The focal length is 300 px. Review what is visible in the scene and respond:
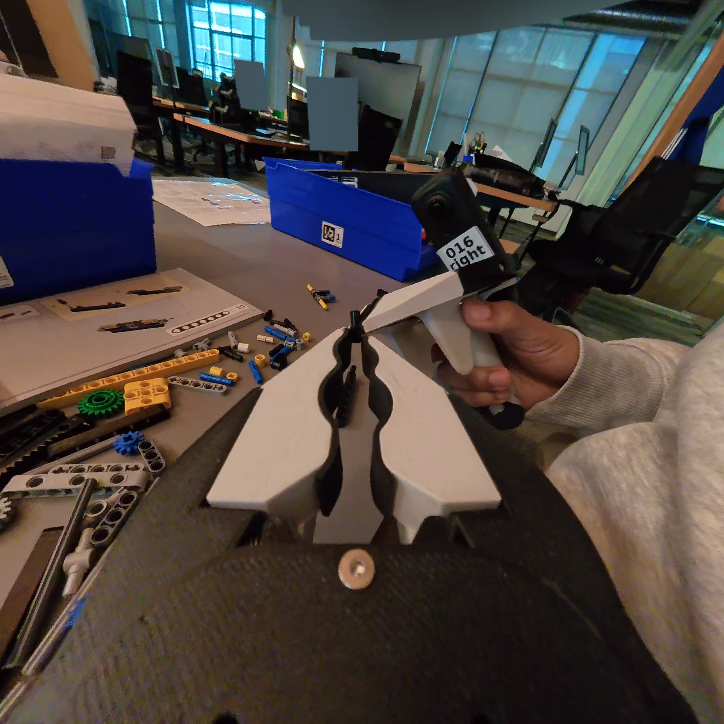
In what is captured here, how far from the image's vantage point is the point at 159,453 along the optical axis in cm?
16.2

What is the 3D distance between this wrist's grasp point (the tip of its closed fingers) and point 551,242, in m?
2.437

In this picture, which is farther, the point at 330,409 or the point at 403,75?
the point at 403,75

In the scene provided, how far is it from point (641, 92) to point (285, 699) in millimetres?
6481

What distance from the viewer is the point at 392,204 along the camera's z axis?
0.395 m

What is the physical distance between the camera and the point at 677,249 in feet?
10.553

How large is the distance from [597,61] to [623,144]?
1474mm

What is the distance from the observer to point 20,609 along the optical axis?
0.108m

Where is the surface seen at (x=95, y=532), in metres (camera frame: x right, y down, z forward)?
(-0.114, 0.073, 0.130)

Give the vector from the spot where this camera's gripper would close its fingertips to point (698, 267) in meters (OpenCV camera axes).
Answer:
(3.486, -0.960, 2.993)

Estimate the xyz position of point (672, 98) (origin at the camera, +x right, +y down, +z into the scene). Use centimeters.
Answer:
(377.7, -320.8, 369.4)

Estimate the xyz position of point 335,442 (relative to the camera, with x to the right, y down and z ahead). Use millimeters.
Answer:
(-7, 21, 78)

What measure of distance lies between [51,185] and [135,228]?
65 mm

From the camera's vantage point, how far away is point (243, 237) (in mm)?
471

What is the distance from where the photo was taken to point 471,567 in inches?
1.98

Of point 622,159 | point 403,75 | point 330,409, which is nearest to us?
point 330,409

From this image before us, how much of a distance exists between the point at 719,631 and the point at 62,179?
416 millimetres

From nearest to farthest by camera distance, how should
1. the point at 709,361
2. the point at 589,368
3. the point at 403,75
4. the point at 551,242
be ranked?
the point at 709,361, the point at 589,368, the point at 551,242, the point at 403,75

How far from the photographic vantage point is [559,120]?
4979 mm

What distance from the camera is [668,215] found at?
1.670m

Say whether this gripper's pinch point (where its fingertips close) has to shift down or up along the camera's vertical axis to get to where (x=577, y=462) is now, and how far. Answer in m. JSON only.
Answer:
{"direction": "down", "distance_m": 0.070}

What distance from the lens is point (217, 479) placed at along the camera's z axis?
0.225 ft

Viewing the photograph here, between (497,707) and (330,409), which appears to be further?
(330,409)

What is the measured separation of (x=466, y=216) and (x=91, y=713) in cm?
28.2

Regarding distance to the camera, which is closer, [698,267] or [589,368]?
[589,368]

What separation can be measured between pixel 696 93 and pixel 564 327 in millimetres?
2756

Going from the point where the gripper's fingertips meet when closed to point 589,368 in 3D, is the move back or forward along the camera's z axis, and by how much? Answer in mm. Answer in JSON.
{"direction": "forward", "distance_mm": 54}
